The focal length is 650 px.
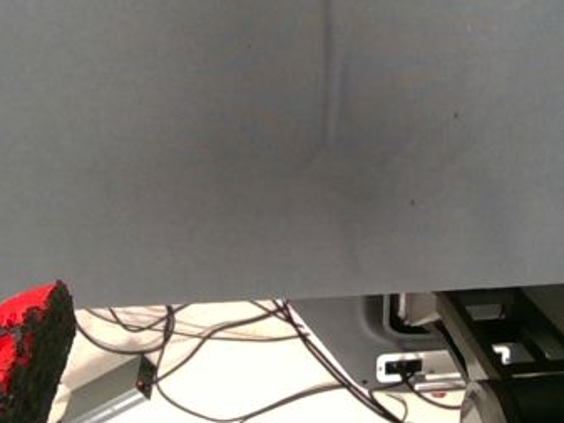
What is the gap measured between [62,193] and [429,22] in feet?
0.460

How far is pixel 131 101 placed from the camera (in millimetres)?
217

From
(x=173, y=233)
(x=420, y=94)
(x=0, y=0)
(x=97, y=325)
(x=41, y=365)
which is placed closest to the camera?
(x=41, y=365)

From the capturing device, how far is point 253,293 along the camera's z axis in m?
0.260

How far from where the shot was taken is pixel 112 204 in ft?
0.777

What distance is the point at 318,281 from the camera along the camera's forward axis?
0.849ft

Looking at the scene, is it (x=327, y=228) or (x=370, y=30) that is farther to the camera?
(x=327, y=228)

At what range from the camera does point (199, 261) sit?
0.251m

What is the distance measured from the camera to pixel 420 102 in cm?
22.2

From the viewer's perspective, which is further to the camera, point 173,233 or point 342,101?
point 173,233

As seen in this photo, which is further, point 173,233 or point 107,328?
point 107,328

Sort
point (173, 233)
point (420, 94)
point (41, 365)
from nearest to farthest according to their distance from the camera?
point (41, 365)
point (420, 94)
point (173, 233)

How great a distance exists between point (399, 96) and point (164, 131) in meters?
0.081

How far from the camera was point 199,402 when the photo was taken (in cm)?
148.3

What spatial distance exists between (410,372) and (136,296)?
837mm

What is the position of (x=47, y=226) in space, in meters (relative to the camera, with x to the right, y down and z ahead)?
(-0.086, 0.005, 0.240)

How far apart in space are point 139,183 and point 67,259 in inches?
1.73

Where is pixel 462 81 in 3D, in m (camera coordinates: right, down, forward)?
(0.062, -0.045, 0.219)

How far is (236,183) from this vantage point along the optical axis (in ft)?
0.770

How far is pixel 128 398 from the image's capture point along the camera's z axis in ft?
4.497

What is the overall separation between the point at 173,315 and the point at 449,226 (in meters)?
1.160

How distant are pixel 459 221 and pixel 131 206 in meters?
0.123

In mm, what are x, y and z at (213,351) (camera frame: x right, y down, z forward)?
(-146, 297, 1409)
